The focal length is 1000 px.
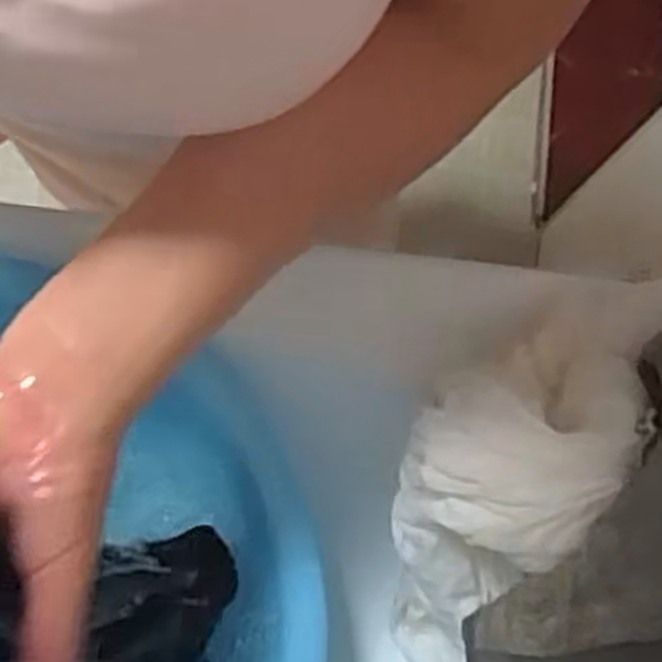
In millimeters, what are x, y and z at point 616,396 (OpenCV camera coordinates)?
(121, 28, 433)

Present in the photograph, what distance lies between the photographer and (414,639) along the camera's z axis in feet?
1.771

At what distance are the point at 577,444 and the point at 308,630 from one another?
6.91 inches

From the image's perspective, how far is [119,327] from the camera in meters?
0.350

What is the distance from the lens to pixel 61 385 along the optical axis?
0.347 meters

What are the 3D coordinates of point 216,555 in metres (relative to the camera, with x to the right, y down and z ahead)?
(-0.056, 0.108, 0.480)

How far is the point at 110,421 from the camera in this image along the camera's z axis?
35.3cm

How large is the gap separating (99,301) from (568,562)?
210 millimetres

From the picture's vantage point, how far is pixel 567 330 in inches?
18.33

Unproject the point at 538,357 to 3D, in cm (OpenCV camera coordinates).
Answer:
(9.2, 1.2, 45.1)

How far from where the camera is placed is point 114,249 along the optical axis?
1.167 ft

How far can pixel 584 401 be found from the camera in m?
0.437

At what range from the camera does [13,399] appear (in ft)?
1.134

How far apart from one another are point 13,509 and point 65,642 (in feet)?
0.158

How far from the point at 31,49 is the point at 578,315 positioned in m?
0.287

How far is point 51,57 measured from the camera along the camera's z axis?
10.82 inches

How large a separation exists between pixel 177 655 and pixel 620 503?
0.218m
